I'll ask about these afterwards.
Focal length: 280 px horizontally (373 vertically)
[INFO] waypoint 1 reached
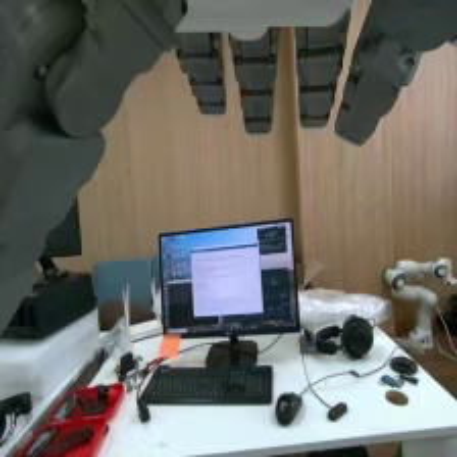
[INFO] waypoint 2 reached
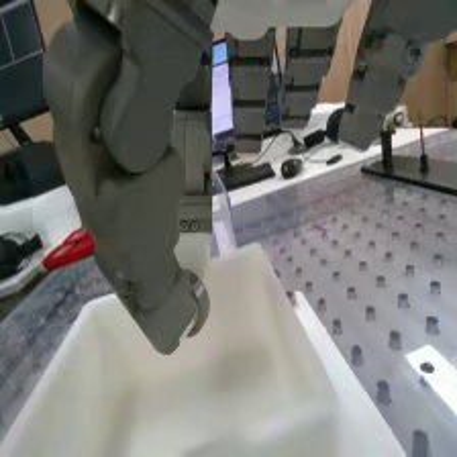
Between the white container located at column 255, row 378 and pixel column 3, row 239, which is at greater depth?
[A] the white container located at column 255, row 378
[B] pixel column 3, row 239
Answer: [B] pixel column 3, row 239
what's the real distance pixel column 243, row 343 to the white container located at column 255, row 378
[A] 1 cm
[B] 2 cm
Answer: [B] 2 cm
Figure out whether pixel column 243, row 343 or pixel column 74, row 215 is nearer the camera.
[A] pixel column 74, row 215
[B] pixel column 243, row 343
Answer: [B] pixel column 243, row 343
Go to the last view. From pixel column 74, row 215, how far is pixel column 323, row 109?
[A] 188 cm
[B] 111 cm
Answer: [B] 111 cm
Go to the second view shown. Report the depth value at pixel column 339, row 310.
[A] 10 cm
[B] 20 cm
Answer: [B] 20 cm
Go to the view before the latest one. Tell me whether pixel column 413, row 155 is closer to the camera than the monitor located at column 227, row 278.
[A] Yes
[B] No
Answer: [B] No
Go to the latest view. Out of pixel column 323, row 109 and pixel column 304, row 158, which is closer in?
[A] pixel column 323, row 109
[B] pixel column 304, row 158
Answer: [B] pixel column 304, row 158
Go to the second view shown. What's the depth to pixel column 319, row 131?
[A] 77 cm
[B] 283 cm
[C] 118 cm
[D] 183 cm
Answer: [C] 118 cm
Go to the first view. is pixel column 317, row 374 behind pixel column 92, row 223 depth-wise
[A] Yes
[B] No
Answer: [B] No
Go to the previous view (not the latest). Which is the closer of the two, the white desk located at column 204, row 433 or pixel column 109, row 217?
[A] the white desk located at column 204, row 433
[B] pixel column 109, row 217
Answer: [A] the white desk located at column 204, row 433
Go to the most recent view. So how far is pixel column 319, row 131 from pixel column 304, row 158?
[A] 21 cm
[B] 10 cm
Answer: [A] 21 cm
